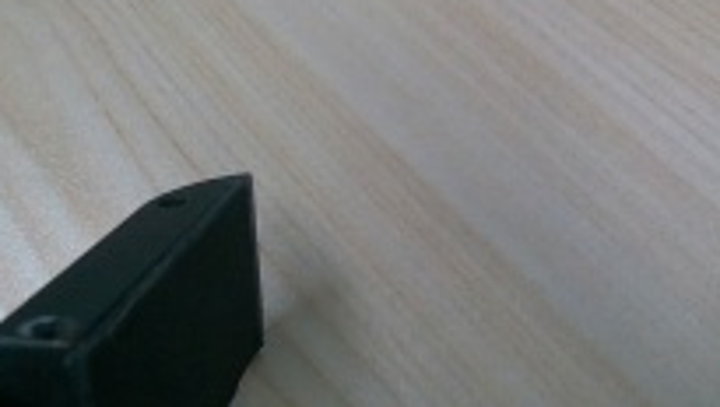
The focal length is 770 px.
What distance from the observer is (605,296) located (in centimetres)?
10.1

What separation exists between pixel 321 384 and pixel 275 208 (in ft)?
0.087

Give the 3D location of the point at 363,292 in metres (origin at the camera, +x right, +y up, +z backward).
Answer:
(0.001, -0.012, -0.107)

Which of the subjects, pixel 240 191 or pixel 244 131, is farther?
pixel 244 131

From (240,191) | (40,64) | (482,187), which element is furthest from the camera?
(40,64)

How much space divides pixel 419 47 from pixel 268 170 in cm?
3.1

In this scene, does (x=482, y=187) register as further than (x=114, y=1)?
No

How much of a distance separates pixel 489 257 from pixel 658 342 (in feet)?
0.083

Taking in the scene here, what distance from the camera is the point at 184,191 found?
0.274ft

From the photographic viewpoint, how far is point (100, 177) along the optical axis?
0.398 ft

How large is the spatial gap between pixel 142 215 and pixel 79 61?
0.212 ft

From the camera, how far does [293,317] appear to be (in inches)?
4.21

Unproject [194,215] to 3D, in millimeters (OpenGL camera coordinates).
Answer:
(-15, -1, -76)

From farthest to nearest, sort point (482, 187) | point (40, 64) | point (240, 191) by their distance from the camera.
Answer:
1. point (40, 64)
2. point (482, 187)
3. point (240, 191)

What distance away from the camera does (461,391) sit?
0.325ft

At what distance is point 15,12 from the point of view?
138 mm

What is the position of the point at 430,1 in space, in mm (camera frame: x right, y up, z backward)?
(12, 34, -127)

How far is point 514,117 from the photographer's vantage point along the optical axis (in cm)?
11.5

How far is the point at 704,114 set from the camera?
0.110 metres

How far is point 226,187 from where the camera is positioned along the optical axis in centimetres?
8.2

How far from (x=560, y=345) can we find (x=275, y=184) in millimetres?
47

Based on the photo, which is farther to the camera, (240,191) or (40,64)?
(40,64)

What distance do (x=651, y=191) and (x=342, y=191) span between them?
0.045 m
